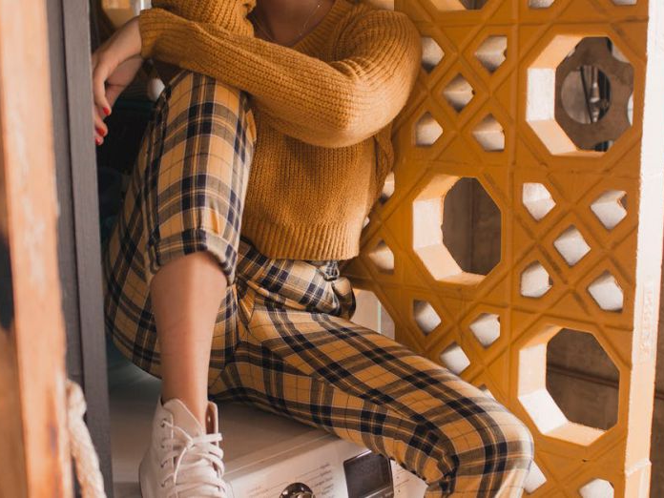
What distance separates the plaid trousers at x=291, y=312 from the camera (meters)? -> 1.84
